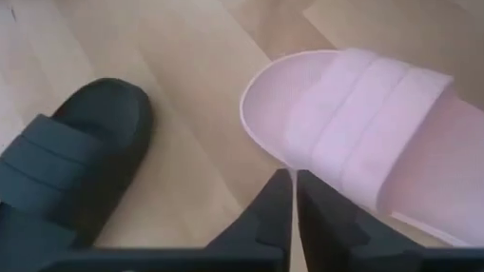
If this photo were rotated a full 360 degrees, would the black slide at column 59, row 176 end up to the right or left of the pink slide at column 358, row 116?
left
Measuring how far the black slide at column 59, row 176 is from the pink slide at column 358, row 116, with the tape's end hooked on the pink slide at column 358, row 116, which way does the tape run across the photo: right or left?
left
